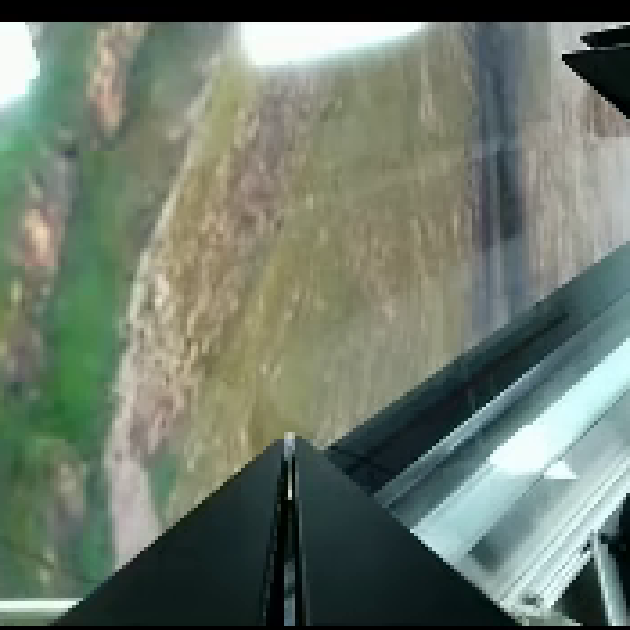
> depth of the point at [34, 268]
about 33.8 cm
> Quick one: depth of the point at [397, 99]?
about 51.6 cm
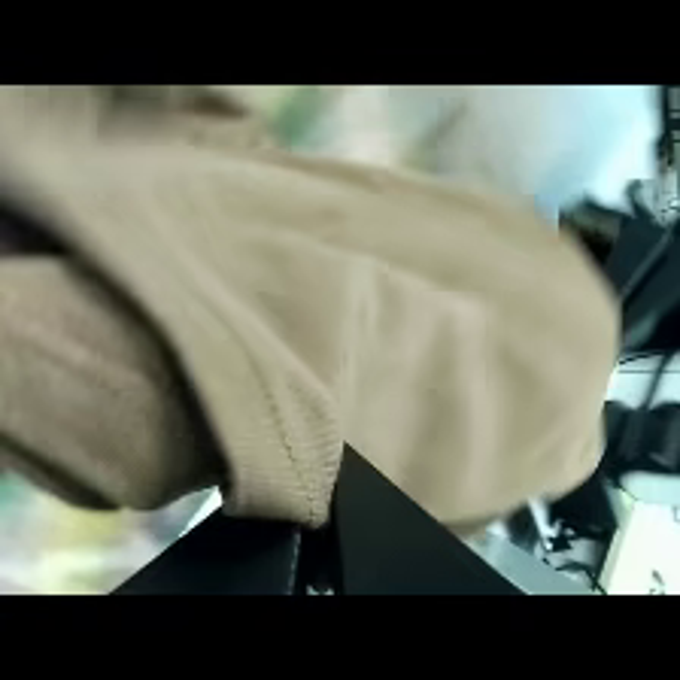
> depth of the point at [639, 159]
about 97.3 cm
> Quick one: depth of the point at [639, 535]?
about 94.5 cm
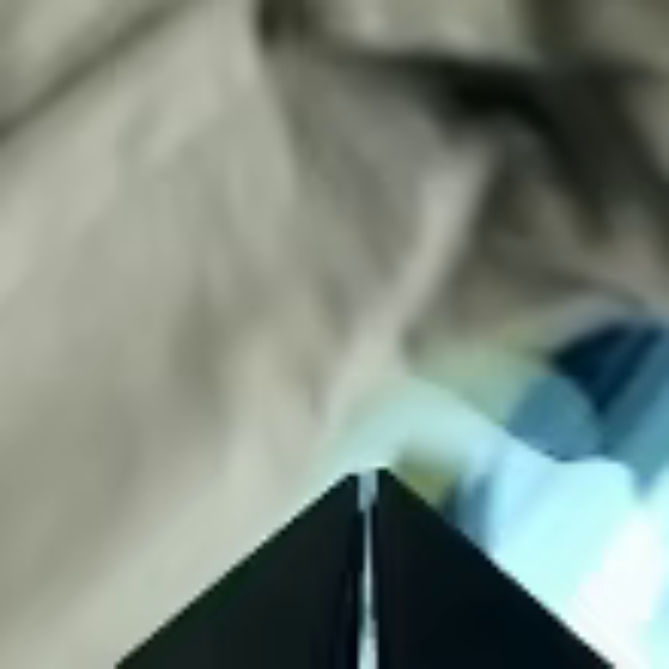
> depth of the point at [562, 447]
about 43.1 cm
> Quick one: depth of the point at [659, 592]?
about 51.2 cm
